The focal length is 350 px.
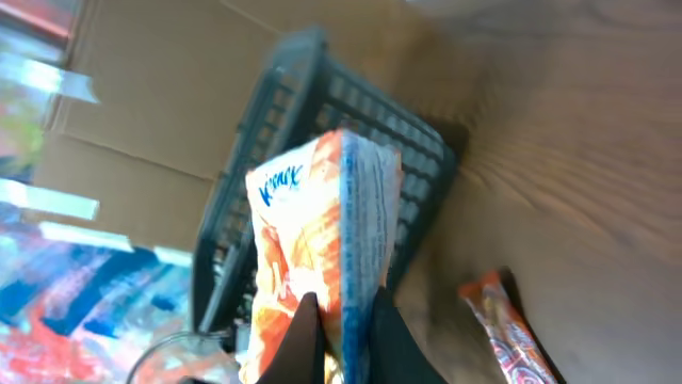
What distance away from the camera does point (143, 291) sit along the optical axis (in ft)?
2.874

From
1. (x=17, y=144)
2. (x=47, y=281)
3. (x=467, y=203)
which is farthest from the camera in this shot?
(x=47, y=281)

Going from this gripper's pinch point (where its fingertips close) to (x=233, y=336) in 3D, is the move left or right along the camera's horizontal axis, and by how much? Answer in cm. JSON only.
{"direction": "left", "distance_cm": 10.2}

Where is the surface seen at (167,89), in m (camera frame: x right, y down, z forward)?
(-0.370, -0.220, 0.748)

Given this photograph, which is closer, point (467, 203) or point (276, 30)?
point (467, 203)

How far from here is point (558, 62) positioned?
42.6cm

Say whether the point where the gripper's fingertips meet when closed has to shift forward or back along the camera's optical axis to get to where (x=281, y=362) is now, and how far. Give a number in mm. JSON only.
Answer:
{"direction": "back", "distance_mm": 34}

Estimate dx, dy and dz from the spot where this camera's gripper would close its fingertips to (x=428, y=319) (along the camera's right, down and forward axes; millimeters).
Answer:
(127, 144, 384)

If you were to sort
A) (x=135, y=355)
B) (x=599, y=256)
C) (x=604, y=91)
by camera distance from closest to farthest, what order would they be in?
(x=599, y=256) < (x=604, y=91) < (x=135, y=355)

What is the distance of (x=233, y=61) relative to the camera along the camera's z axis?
2.532 feet

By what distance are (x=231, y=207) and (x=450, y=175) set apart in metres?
0.401

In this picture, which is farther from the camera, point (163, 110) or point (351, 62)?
point (351, 62)

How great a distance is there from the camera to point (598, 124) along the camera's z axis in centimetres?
36.4

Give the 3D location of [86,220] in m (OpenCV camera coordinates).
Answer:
(-0.572, 0.068, 0.780)

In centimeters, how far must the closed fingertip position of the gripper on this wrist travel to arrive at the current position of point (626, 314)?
32.8

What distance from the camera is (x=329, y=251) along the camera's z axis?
0.273 ft

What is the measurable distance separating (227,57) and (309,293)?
2.579 ft

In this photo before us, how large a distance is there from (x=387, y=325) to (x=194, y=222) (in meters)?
0.871

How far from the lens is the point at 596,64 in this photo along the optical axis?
38.4 centimetres

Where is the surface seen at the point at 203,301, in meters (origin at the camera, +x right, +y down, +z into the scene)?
(-0.204, 0.168, 0.521)

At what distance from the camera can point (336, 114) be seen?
1.308 ft

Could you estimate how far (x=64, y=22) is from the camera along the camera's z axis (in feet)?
2.156

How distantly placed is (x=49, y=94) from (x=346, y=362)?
872mm

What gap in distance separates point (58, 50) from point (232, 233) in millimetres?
493

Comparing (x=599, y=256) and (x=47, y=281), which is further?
(x=47, y=281)

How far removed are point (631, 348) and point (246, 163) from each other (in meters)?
0.579

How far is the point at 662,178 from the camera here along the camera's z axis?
0.304 meters
